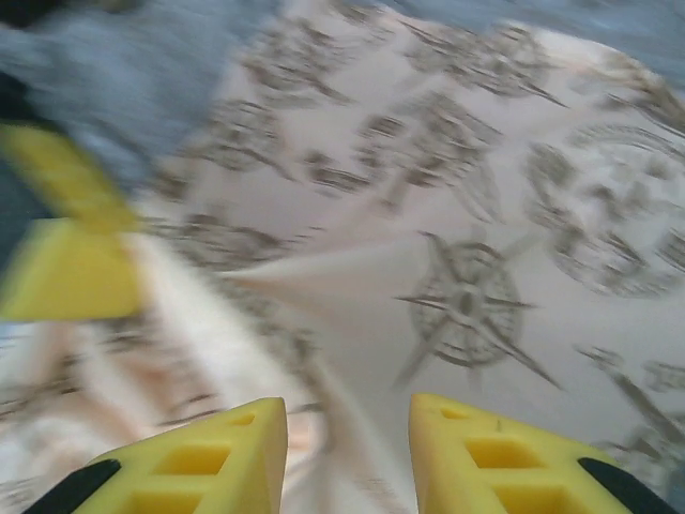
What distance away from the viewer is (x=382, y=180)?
0.31 meters

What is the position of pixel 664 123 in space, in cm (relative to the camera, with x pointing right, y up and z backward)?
(23.7, 9.9, -30.6)

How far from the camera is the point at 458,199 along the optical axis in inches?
11.51

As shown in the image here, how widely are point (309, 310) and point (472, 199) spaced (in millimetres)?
136

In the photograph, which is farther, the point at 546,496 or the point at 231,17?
the point at 231,17

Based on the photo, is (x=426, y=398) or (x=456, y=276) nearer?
(x=426, y=398)

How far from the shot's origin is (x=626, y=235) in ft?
0.87

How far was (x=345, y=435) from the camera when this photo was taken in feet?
0.75

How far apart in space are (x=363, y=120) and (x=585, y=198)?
177 millimetres

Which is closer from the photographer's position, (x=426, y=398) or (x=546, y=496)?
(x=546, y=496)

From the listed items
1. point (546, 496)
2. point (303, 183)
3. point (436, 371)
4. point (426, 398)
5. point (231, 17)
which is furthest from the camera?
point (231, 17)

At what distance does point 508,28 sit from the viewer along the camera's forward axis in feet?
1.24

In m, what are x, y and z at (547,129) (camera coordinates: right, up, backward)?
(0.153, 0.097, -0.312)

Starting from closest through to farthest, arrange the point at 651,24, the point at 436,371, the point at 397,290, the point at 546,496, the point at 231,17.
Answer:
1. the point at 546,496
2. the point at 436,371
3. the point at 397,290
4. the point at 651,24
5. the point at 231,17

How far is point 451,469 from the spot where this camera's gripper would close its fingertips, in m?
0.04

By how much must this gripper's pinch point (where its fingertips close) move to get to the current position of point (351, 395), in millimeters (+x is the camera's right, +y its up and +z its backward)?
(3, -43, -145)

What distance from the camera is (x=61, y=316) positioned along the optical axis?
0.12 meters

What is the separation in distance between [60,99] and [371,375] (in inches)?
16.23

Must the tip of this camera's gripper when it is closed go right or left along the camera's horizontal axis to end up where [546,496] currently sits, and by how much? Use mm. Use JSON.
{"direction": "right", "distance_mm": 28}

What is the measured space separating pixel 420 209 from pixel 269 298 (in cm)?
12.0

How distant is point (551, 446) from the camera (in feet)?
0.22

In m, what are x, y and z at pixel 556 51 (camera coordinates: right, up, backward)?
(0.182, 0.177, -0.355)

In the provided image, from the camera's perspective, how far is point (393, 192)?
0.30m

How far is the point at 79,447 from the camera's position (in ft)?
0.75

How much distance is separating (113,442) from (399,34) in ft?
1.30

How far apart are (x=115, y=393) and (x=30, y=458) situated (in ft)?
0.18

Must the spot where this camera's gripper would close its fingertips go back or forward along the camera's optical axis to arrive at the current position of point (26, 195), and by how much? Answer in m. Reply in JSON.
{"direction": "forward", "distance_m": 0.019}
